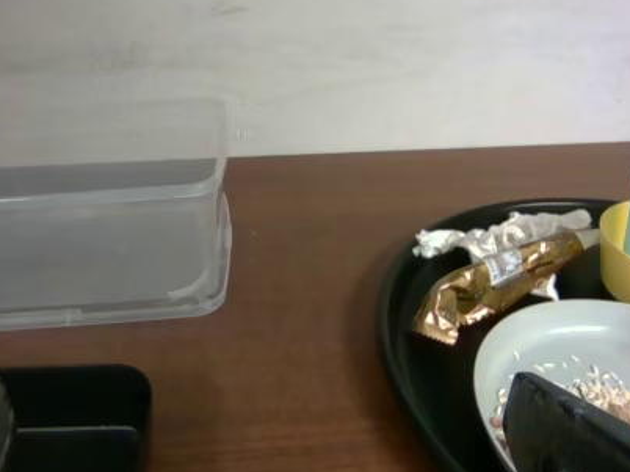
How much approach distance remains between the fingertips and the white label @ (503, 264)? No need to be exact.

I'd say 0.23 metres.

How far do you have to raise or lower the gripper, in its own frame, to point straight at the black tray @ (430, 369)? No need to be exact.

Go 0.15 metres down.

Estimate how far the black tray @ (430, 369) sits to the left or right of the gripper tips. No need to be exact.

I'd say 0.10 metres right.

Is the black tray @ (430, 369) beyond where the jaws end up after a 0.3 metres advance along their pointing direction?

No

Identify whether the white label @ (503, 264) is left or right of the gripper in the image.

That's right.

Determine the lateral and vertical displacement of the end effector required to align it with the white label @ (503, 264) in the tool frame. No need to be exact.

You'd move 0.17 metres right and 0.11 metres down.

